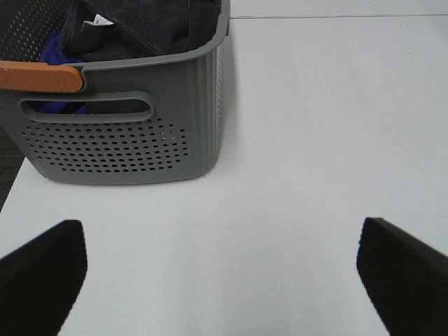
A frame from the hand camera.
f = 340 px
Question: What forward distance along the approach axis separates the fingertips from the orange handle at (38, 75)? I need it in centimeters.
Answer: 18.9 cm.

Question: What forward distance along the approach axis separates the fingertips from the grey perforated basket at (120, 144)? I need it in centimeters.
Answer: 24.6 cm.

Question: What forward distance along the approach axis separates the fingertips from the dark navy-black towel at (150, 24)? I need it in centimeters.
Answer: 37.7 cm.

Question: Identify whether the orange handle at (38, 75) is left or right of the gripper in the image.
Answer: Left.

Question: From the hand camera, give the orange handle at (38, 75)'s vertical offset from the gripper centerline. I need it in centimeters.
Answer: Up 3.1 cm.

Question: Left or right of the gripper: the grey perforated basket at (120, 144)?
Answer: Left.

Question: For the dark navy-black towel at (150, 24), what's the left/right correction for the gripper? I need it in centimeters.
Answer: Left 8.7 cm.

